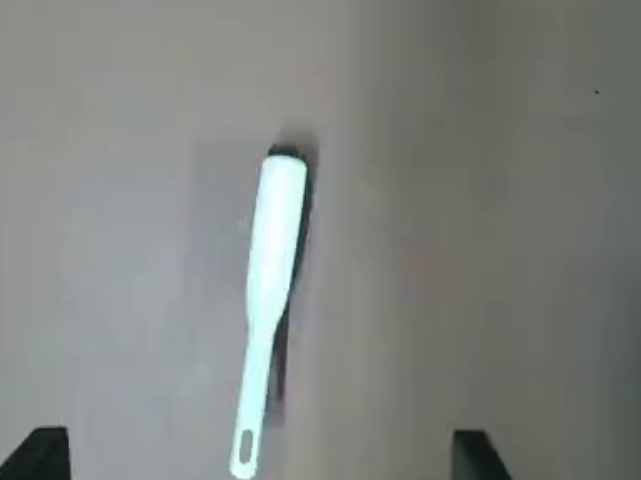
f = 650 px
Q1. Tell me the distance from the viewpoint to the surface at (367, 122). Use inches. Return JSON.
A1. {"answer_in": 23.5}

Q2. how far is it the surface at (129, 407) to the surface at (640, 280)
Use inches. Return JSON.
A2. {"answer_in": 19.9}

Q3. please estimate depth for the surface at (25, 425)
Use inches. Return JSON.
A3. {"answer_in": 24.6}

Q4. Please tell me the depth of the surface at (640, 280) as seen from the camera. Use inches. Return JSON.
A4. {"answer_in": 24.6}

